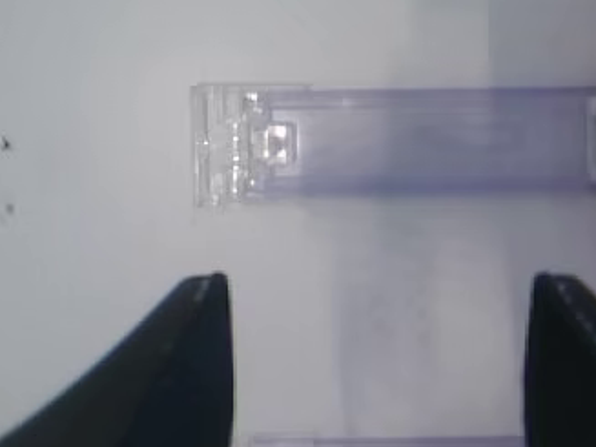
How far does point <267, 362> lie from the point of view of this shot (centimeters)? 30.5 cm from the camera.
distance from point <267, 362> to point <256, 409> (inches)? Straight line: 0.6 in.
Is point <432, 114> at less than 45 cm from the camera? Yes.
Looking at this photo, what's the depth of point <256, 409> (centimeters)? I'd estimate 30.8 cm.
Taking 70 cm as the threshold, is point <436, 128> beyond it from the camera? No.
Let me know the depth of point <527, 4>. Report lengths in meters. 0.276 m.
